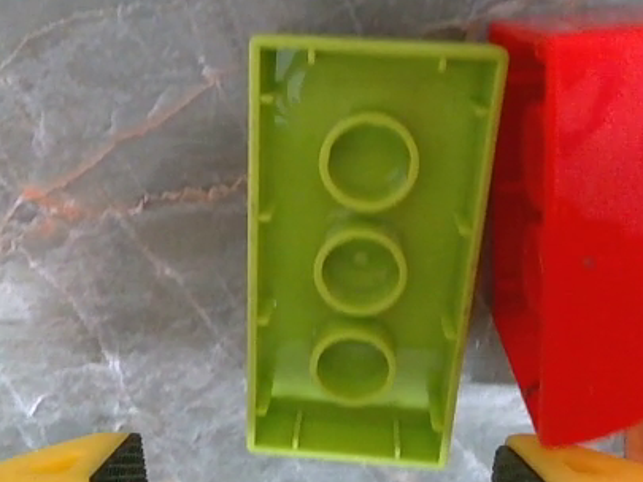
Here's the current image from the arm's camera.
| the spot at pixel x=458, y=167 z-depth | 3.2 inches |
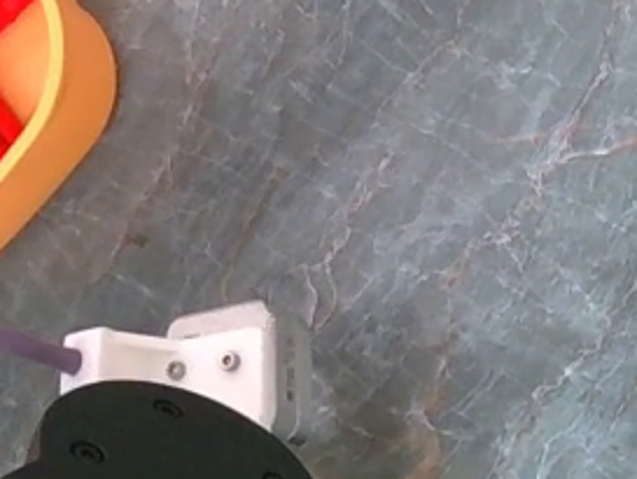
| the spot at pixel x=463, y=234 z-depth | 13.9 inches |
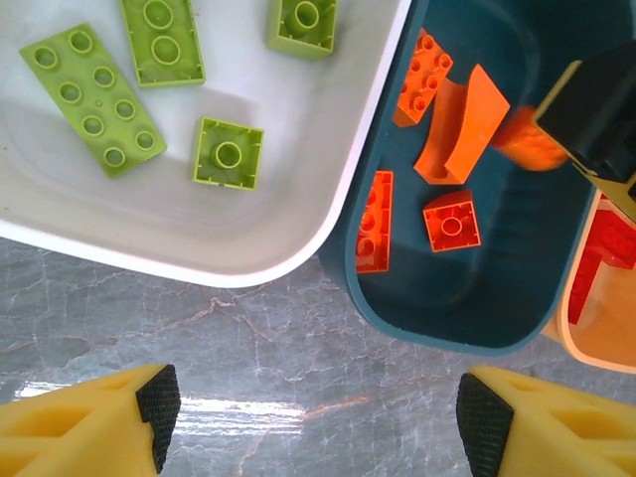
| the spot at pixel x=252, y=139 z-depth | 7.9 inches |
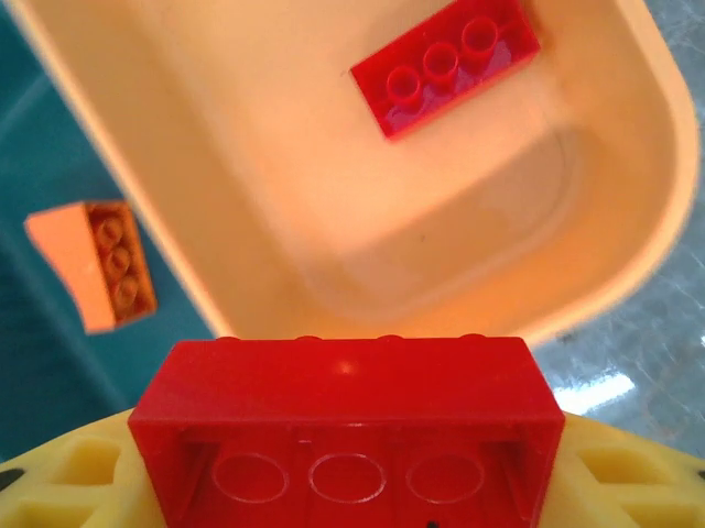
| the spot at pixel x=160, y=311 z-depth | 9.8 inches |
